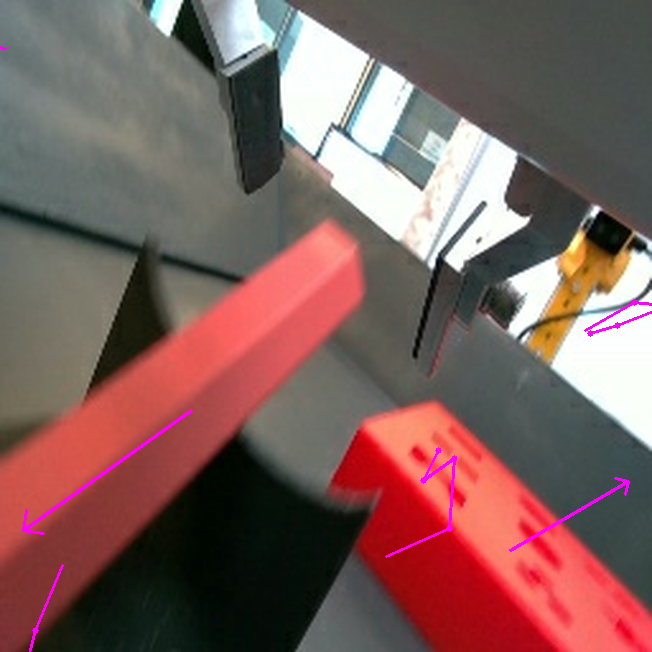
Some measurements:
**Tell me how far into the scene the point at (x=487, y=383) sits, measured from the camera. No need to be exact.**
The camera is 51 centimeters from the point at (x=487, y=383).

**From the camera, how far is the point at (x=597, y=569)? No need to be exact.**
Approximately 34 centimeters.

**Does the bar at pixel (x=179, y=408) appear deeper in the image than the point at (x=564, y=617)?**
No.

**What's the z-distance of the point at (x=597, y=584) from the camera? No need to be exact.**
The depth is 31 centimeters.

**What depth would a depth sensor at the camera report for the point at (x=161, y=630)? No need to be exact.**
I'd estimate 13 centimeters.

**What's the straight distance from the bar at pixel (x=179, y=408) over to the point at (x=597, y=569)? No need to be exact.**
Somewhere around 39 centimeters.

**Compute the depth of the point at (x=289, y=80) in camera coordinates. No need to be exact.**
About 420 centimeters.

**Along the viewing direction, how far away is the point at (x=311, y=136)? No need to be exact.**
The camera is 406 centimeters from the point at (x=311, y=136).

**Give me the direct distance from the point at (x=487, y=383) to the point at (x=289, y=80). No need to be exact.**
Best guess: 424 centimeters.

